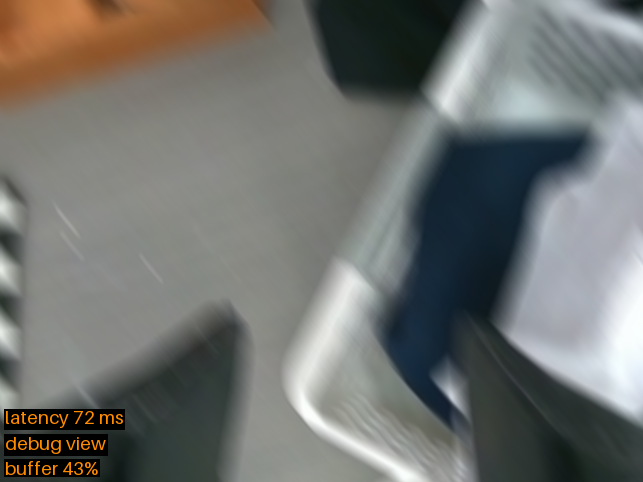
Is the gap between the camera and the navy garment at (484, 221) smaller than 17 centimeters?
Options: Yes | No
No
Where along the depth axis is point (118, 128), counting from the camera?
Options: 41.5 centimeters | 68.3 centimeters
41.5 centimeters
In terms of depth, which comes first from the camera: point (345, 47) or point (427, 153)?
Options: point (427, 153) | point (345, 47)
point (427, 153)
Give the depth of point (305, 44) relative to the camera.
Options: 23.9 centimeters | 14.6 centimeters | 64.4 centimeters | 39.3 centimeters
39.3 centimeters
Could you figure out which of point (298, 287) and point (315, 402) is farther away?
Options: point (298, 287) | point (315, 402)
point (298, 287)
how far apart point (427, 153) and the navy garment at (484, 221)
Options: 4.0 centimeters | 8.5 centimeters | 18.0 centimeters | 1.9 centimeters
4.0 centimeters
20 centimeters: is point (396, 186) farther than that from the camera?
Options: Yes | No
Yes
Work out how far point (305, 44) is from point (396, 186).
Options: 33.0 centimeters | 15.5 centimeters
15.5 centimeters
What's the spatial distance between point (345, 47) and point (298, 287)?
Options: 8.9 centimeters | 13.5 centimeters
13.5 centimeters
